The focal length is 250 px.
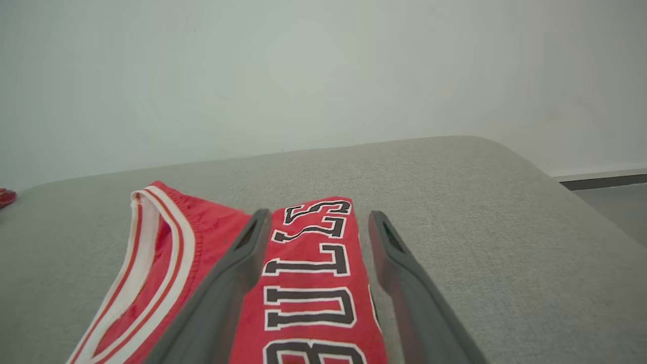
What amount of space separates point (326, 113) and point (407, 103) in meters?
0.219

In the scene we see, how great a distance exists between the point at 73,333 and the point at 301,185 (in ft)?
0.854

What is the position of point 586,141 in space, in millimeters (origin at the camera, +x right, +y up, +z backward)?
(785, 118, -704)

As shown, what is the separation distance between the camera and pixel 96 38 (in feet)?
1.944

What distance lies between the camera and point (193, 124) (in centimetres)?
71.2

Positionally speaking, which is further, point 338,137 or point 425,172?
point 338,137

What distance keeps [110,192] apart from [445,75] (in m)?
0.746

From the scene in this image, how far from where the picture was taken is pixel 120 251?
0.266 meters

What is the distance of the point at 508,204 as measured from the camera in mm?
273

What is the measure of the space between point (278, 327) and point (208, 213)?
0.121 m

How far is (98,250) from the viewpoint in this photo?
0.272 metres

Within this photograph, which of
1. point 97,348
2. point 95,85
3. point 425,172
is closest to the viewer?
point 97,348

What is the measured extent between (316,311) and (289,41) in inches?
23.72

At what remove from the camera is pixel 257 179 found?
0.367 metres

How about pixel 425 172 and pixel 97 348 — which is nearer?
pixel 97 348

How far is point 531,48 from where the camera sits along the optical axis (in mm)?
571

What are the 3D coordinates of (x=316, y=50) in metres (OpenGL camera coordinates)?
(-0.015, 0.317, -0.597)

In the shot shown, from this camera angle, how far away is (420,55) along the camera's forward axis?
59.4 cm

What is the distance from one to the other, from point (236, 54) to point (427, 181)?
0.550 m

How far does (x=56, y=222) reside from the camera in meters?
0.336

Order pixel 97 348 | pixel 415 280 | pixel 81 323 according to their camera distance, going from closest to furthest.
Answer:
1. pixel 415 280
2. pixel 97 348
3. pixel 81 323

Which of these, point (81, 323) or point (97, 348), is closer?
point (97, 348)

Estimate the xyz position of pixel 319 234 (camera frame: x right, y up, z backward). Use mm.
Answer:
(-2, -43, -201)
